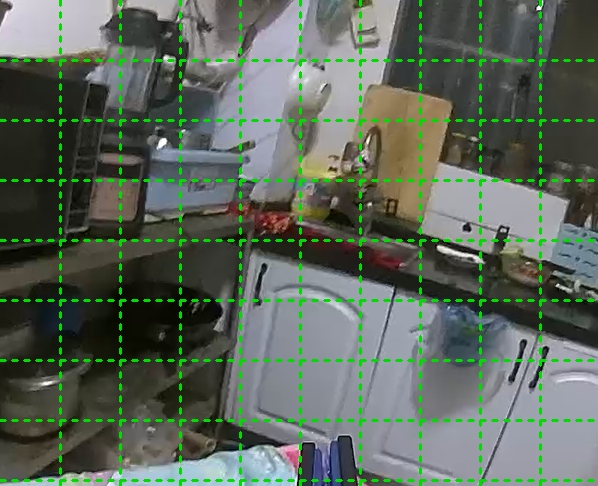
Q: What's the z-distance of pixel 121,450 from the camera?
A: 1.06 m
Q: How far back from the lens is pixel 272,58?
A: 1.70 m
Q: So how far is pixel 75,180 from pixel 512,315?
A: 1.08 m
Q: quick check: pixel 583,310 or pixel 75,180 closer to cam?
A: Pixel 75,180
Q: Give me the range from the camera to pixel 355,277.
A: 1.41 m
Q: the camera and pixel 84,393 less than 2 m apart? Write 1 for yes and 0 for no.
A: 1
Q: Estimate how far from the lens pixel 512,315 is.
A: 1.28 m
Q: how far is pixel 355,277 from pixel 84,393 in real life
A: 0.77 m
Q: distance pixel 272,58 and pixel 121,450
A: 1.30 m
